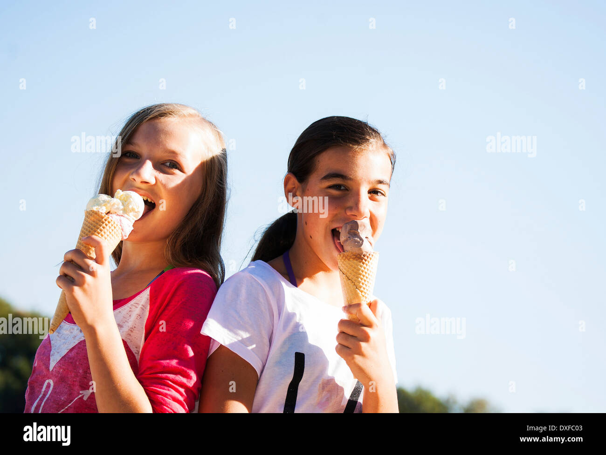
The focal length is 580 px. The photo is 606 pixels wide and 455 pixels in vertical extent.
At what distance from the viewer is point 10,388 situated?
73.8 feet

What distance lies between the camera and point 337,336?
3.50 meters

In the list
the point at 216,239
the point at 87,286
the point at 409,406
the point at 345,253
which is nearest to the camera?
the point at 87,286

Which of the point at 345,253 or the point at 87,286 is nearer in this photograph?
the point at 87,286

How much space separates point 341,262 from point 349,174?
69cm

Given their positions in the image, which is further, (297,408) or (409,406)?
(409,406)

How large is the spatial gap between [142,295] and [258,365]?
91 centimetres

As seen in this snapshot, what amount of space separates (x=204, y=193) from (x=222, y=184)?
23cm

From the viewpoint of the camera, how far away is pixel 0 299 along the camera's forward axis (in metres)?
25.3

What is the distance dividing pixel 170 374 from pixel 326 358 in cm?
98

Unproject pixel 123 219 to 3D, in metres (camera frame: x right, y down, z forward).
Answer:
(-1.15, -0.05, 3.70)

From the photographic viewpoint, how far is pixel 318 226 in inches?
159

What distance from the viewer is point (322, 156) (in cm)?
424

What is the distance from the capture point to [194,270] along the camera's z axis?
3.90 m

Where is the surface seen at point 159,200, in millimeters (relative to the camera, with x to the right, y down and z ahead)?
(-989, -183, 3963)

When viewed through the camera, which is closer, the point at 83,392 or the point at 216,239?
the point at 83,392

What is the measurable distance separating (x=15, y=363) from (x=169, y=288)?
73.6 feet

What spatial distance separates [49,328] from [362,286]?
2011mm

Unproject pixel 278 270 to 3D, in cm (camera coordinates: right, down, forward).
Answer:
(-18, 31, 414)

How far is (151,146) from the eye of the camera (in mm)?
4070

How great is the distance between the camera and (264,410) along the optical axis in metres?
3.48

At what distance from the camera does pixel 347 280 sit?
12.1 ft

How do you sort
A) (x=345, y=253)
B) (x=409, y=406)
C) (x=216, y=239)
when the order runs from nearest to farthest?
(x=345, y=253)
(x=216, y=239)
(x=409, y=406)
